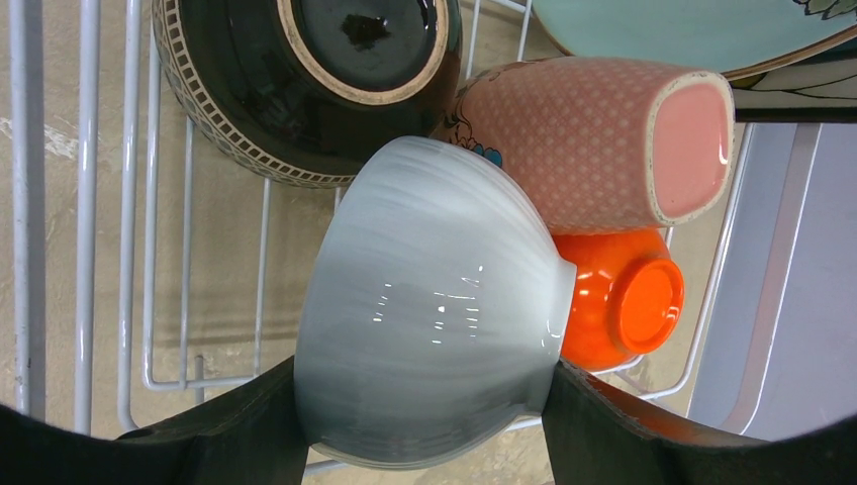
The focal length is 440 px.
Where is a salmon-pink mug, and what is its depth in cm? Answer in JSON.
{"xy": [605, 130], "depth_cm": 13.9}
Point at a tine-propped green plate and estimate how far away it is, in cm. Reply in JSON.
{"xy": [739, 37], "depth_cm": 16.3}
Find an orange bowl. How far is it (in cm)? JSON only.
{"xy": [629, 288], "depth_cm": 21.6}
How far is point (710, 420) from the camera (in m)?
0.471
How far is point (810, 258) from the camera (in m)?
0.403
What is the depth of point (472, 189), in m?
0.109
